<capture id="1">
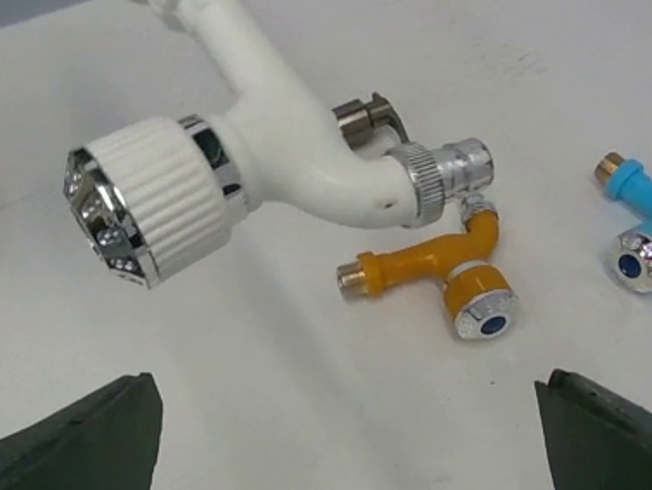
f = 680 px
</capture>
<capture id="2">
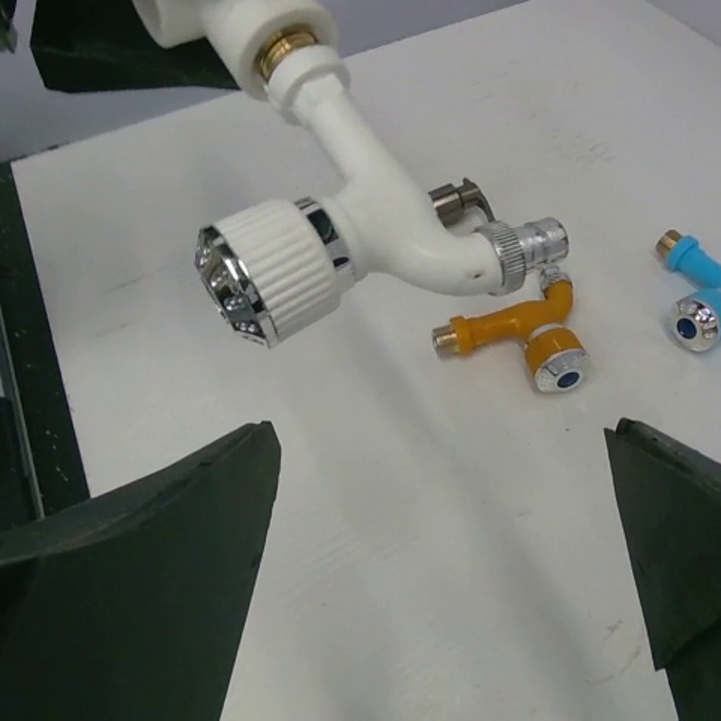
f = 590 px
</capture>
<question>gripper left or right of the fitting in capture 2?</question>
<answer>Left.</answer>
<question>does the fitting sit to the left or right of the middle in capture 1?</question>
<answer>Right.</answer>
